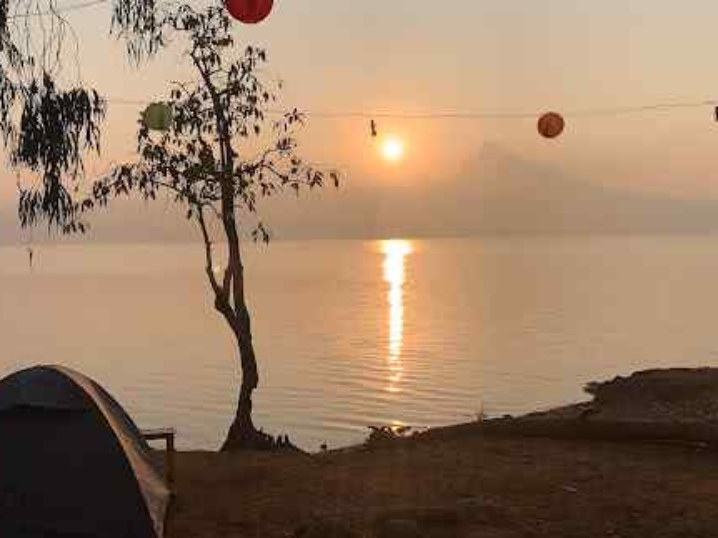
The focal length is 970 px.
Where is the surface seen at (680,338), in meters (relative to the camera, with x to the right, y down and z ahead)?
(17.35, 3.75, 53.76)

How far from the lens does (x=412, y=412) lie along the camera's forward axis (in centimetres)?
3025

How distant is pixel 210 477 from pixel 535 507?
4.25 m

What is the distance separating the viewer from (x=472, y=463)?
482 inches

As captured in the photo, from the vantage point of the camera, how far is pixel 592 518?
31.3 feet

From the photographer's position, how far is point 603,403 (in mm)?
24552

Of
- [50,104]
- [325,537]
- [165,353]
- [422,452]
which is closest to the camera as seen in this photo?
[325,537]

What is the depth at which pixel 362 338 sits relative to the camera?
5521 cm

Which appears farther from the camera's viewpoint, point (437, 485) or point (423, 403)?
point (423, 403)

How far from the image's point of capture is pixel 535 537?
8904 millimetres

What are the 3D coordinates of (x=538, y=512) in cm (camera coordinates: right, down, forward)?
(176, 239, 978)

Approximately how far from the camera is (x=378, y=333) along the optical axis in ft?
191

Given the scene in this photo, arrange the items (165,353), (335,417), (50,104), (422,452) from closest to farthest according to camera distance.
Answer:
(50,104) → (422,452) → (335,417) → (165,353)

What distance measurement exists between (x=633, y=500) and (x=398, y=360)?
113 ft

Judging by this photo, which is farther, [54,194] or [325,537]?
[54,194]

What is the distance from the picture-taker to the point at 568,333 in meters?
56.9

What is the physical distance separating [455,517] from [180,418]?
22.4m

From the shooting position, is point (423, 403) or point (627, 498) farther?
point (423, 403)

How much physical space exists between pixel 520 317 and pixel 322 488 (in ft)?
194

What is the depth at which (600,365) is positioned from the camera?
42.5 m

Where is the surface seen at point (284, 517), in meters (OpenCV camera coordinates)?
(-0.76, 2.51, 9.89)

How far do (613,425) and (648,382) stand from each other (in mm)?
12202

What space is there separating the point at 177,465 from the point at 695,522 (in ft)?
22.1
